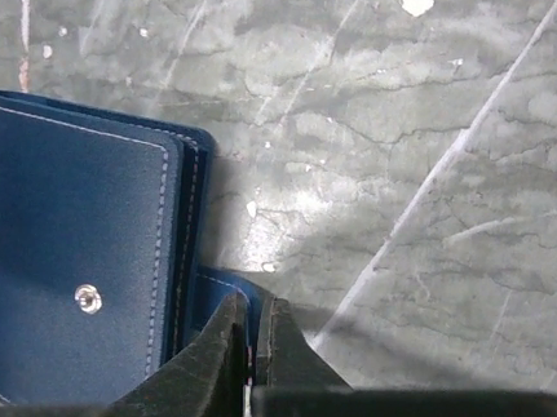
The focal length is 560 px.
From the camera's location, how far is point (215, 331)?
4.57 inches

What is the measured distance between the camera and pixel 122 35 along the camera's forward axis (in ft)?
0.54

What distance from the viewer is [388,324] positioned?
15.2 cm

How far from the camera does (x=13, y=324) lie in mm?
179

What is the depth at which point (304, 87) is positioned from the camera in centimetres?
14.8

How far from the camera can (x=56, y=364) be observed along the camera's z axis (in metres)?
0.17

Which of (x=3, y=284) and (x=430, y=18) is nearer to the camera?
(x=430, y=18)

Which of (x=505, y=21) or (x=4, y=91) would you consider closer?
(x=505, y=21)

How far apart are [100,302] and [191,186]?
4.5cm

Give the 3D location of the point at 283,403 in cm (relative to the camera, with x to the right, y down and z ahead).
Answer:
(0.0, 1.2, 3.4)

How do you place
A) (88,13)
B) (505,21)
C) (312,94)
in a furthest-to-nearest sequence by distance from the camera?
1. (88,13)
2. (312,94)
3. (505,21)

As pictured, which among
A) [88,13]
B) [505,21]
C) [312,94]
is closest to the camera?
[505,21]

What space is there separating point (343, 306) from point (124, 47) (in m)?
0.10

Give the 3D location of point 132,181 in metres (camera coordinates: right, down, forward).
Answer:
(-0.038, -0.007, 0.148)

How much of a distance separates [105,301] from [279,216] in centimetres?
5.6

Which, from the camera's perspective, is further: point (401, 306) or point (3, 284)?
point (3, 284)

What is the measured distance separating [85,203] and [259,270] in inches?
2.05

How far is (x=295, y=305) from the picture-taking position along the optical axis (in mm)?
161

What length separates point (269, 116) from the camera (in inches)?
6.02

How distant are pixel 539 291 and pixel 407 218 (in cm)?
3.6

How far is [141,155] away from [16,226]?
0.05 meters

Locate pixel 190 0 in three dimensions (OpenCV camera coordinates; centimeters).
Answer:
(-2.4, -5.6, 15.5)

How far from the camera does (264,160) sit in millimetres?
156
